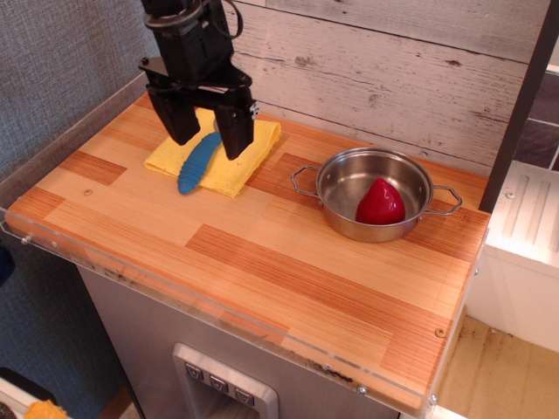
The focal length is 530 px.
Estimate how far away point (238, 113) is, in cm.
37.3
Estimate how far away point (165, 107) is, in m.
0.404
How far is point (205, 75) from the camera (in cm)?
37.2
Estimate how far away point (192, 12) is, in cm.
34.0
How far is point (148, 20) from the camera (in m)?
0.343
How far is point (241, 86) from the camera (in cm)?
35.4
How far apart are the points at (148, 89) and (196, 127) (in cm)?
5.4
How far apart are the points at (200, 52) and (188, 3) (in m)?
0.034
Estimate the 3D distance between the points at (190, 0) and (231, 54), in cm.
5.4
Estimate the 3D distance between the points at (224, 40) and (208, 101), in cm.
4.5
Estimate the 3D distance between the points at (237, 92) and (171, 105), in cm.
6.7
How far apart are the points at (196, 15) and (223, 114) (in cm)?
6.7
